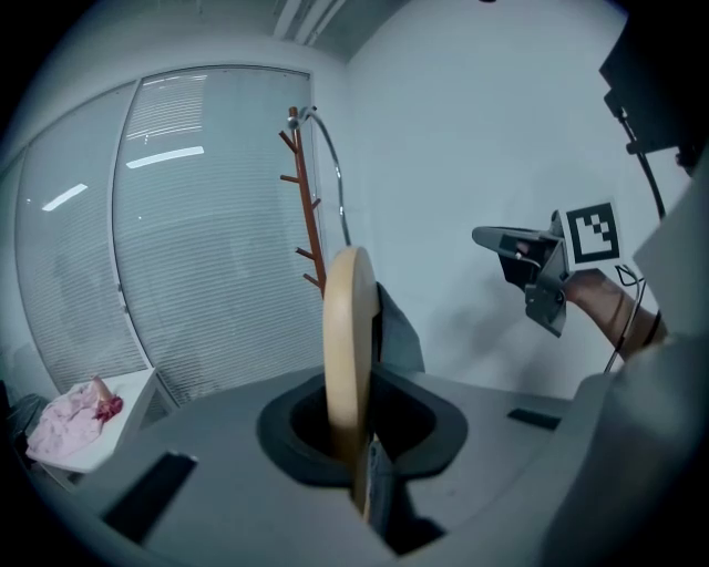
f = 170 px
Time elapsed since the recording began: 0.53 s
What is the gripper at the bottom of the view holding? A wooden clothes hanger
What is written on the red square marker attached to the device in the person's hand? The marker is not red; it is black and white and bears a blocky pattern rather than writing.
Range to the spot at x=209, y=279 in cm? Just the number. 48.5
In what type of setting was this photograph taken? An indoor room with white walls
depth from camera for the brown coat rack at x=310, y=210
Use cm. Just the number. 46.8
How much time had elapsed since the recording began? 0.53 s
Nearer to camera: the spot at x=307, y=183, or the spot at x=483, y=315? spot at x=307, y=183
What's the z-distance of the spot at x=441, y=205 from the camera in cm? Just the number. 57.3
